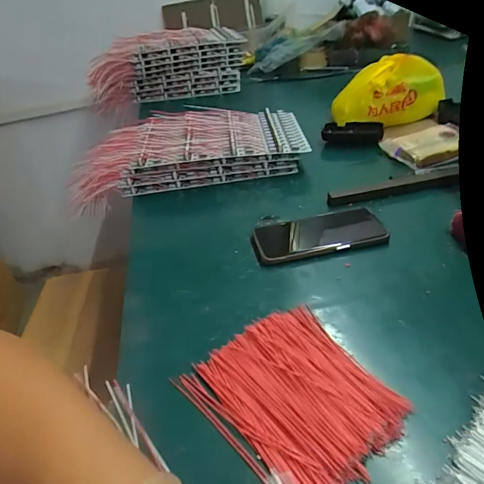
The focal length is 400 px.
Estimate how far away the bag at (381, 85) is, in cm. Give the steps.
Edges: (331, 105), (444, 85)
True size across the line of sight ~ 21.3 cm
Size in the image = sqrt((444 - 331)**2 + (105 - 85)**2) = 115 px
Depth = focal length * true size / size in the image = 400 * 21.3 / 115 = 74.1 cm
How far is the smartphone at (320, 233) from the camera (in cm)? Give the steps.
Edges: (253, 248), (383, 223)
True size across the line of sight ~ 16.9 cm
Size in the image = sqrt((383 - 253)**2 + (248 - 223)**2) = 132 px
Depth = focal length * true size / size in the image = 400 * 16.9 / 132 = 51.2 cm
